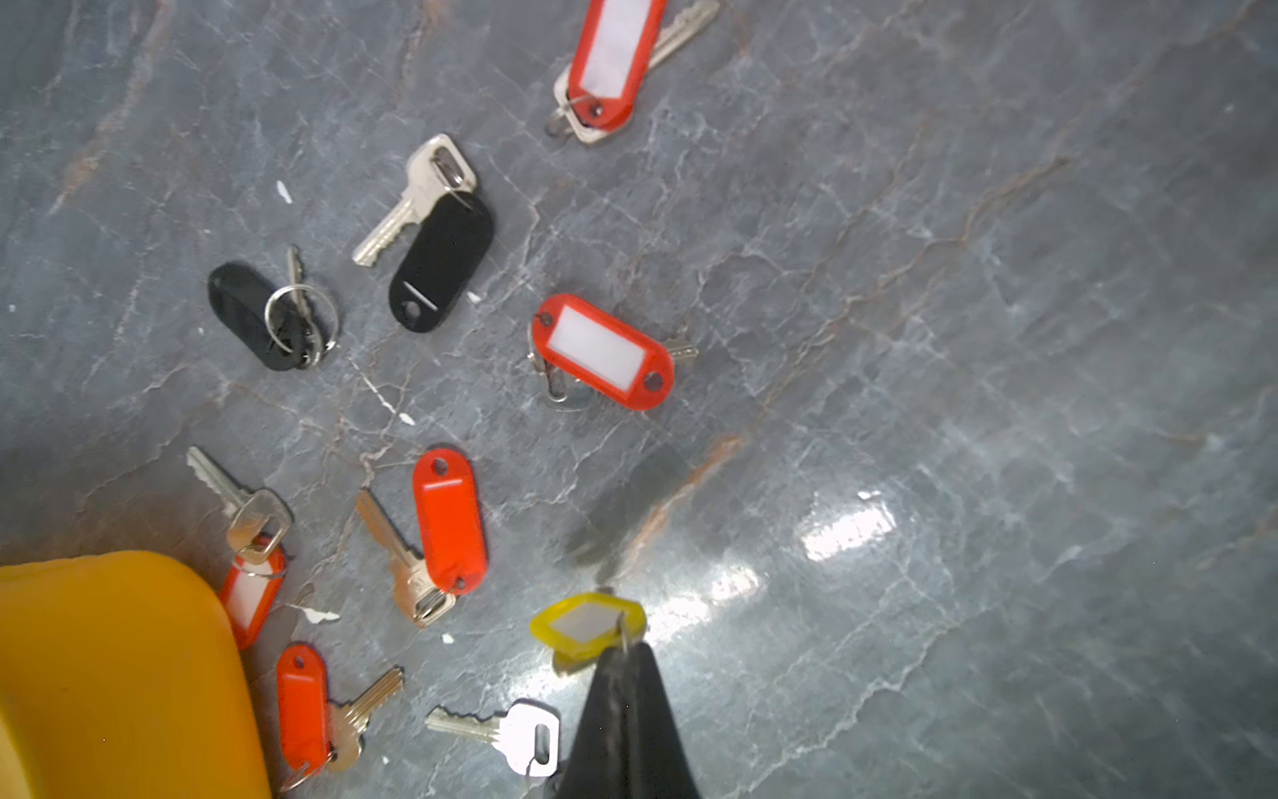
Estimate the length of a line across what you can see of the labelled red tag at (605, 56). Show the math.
Real span ≈ 2.3 cm
Edge pixels: (577, 48), (647, 69)
Apparent span = √((647 - 577)² + (69 - 48)²) = 73 px
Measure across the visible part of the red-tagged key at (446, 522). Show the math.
Real span ≈ 2.3 cm
Edge pixels: (420, 527), (480, 516)
Apparent span = √((480 - 420)² + (527 - 516)²) = 61 px
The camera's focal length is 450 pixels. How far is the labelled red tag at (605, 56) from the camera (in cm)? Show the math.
Distance = focal length × real span / apparent span = 450 × 2.3 / 73 = 14.2 cm
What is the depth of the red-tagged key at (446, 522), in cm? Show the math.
Distance = focal length × real span / apparent span = 450 × 2.3 / 61 = 17.0 cm
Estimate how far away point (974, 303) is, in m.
0.129
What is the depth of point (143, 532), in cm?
18.8
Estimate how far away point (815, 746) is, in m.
0.147
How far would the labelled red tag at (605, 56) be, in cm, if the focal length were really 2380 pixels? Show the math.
Distance = focal length × real span / apparent span = 2380 × 2.3 / 73 = 75.0 cm
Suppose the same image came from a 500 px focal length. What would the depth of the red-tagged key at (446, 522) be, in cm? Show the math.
Distance = focal length × real span / apparent span = 500 × 2.3 / 61 = 18.9 cm
